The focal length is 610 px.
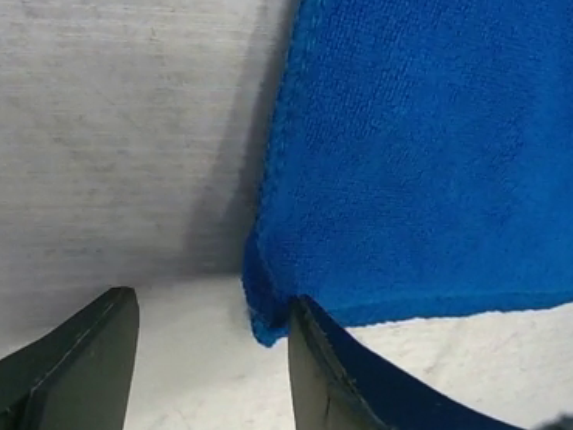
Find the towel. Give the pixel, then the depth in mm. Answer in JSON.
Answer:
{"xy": [511, 90], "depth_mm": 160}

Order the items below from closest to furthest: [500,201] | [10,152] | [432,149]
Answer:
1. [10,152]
2. [432,149]
3. [500,201]

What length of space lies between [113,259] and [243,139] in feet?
0.135

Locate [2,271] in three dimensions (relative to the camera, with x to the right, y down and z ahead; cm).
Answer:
(-6.3, 1.2, 12.8)

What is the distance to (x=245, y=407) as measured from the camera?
0.197m

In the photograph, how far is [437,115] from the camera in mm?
154

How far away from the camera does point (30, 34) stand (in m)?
0.106

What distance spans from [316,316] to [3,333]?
0.245 ft

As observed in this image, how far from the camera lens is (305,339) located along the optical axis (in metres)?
0.111

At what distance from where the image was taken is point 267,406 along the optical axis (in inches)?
7.93

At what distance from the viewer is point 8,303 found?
134 millimetres

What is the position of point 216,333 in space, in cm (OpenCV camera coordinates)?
(-2.0, 3.3, 17.0)

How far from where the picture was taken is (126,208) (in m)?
0.134

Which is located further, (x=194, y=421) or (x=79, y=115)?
(x=194, y=421)

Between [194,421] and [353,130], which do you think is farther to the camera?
[194,421]

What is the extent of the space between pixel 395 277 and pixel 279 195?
52 mm

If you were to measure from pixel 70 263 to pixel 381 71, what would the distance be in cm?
8.3

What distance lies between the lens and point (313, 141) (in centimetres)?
14.3
